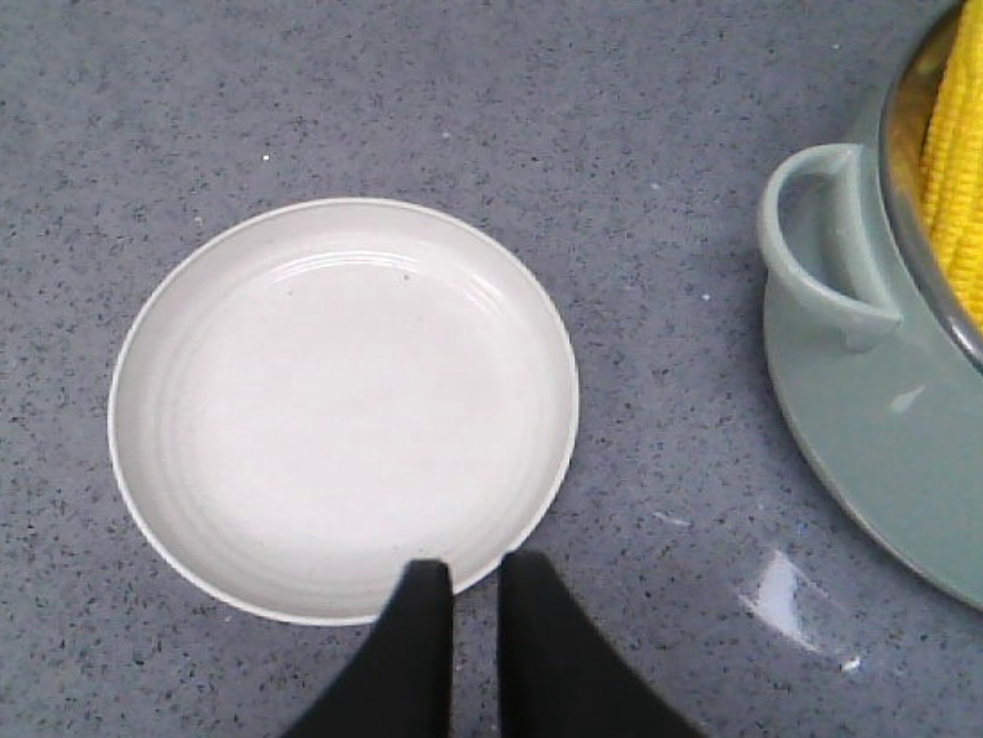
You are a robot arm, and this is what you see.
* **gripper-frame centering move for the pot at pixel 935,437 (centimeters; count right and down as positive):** [15.4, 5.0]
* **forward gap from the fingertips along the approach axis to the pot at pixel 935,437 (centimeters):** 16.4
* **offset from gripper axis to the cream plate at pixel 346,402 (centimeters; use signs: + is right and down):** [-5.1, 7.6]
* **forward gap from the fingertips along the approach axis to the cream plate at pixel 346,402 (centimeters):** 26.1
